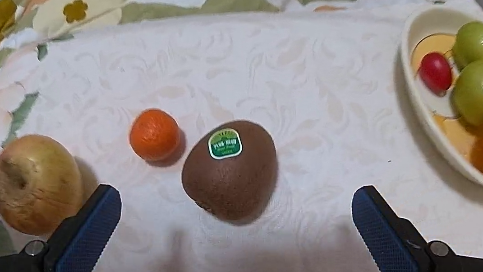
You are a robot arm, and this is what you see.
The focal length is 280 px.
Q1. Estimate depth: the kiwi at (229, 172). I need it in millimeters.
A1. The camera is 148 mm from the kiwi at (229, 172).

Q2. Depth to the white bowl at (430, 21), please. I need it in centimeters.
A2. 21.9 cm or so.

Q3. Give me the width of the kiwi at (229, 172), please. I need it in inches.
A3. Looks like 2.1 in.

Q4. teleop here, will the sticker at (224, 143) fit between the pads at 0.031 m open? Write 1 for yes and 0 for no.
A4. 1

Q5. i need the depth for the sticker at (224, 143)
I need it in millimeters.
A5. Maybe 155 mm.

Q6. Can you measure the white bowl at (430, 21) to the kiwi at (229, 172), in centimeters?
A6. The distance is about 24.7 cm.

